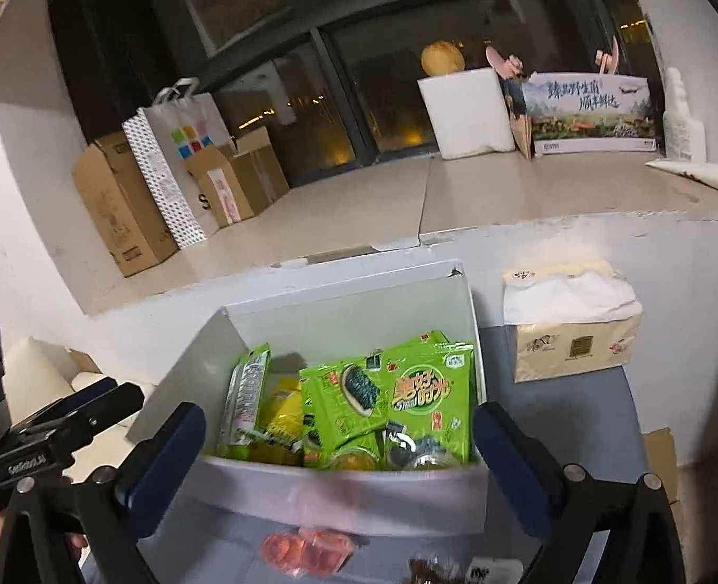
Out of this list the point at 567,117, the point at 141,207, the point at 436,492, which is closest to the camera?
the point at 436,492

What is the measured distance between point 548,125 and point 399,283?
455 millimetres

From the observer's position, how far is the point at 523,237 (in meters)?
0.303

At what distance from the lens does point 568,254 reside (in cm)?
29.5

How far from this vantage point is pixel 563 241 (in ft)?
0.952

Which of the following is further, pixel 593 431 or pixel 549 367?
pixel 549 367

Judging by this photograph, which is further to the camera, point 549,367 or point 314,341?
point 314,341

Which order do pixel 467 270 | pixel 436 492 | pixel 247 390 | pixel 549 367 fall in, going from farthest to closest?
pixel 467 270 → pixel 247 390 → pixel 549 367 → pixel 436 492

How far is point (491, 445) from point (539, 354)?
0.675 feet

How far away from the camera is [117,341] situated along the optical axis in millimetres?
672

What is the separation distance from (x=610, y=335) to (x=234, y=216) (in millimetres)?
790

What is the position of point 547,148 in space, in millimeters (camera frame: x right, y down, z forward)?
(352, -268, 481)

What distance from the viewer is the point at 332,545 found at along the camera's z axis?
182 millimetres

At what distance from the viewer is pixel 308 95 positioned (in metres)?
0.776

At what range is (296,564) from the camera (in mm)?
173

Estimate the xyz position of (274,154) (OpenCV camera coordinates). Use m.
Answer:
(-0.237, -0.399, 0.848)

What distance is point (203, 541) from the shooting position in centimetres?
21.8

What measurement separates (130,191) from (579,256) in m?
0.910

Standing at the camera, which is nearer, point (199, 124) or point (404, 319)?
point (404, 319)

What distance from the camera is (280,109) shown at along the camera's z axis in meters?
0.814

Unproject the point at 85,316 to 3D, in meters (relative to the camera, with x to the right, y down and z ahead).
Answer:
(-0.772, 0.057, 0.669)

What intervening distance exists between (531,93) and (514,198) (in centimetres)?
27.7

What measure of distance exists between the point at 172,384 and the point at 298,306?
0.524 feet
